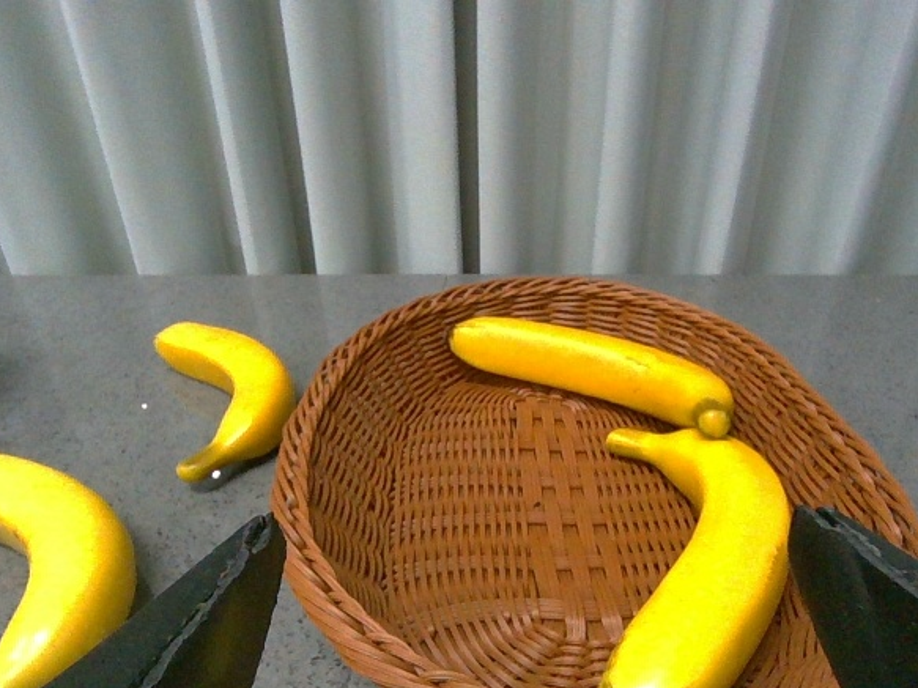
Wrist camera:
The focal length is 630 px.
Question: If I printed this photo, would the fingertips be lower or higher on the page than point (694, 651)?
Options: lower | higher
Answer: higher

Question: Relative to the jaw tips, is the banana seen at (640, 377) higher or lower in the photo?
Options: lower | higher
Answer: higher

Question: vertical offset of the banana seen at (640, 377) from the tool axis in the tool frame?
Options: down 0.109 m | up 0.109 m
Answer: down 0.109 m

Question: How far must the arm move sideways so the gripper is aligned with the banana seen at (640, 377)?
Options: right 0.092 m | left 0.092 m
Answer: right 0.092 m

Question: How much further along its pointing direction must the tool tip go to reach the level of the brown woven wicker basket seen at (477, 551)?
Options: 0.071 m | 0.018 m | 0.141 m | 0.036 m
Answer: 0.141 m

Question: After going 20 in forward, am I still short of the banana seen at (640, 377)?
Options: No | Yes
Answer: No

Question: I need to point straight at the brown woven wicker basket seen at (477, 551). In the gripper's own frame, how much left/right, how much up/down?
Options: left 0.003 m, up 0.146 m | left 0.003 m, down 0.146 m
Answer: left 0.003 m, down 0.146 m

